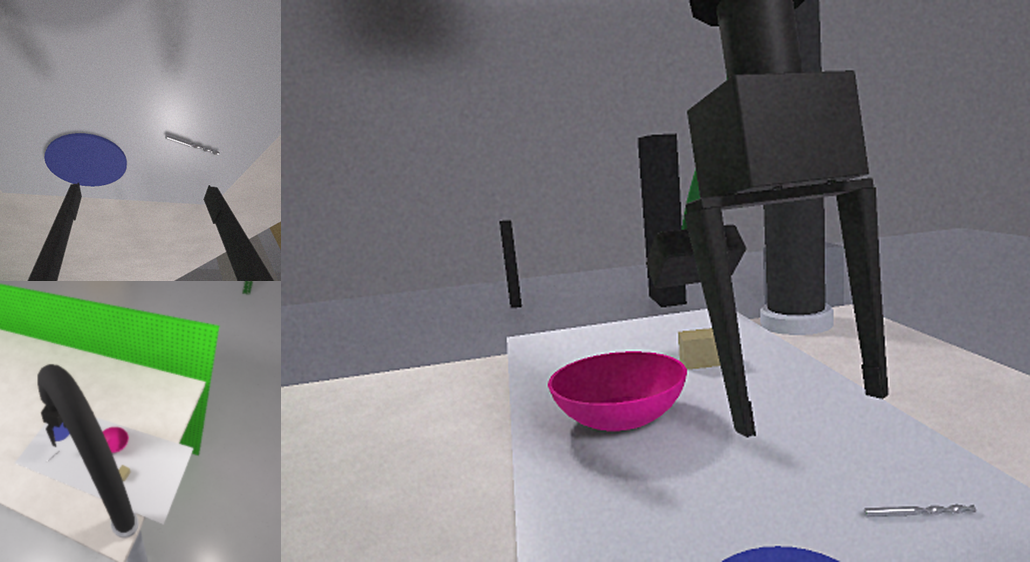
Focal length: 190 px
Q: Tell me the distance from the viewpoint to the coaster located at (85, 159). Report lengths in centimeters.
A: ~20.2 cm.
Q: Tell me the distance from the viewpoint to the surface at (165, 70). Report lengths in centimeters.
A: ~14.0 cm.
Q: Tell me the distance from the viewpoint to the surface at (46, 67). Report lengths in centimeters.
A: ~13.2 cm.
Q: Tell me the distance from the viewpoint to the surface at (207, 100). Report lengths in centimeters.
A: ~16.1 cm.
